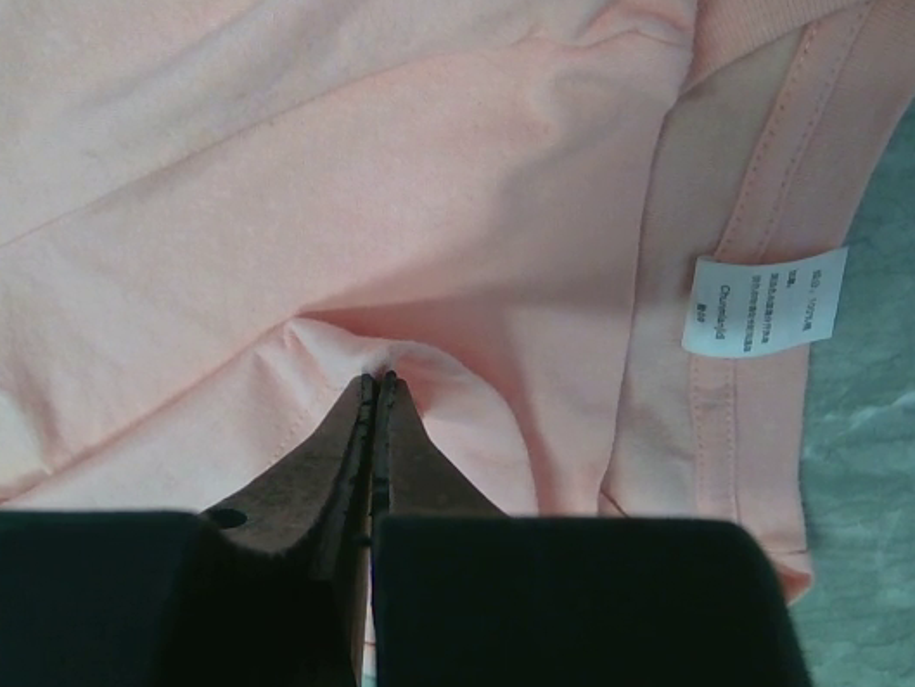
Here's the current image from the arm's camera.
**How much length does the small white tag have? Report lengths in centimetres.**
3.5 cm.

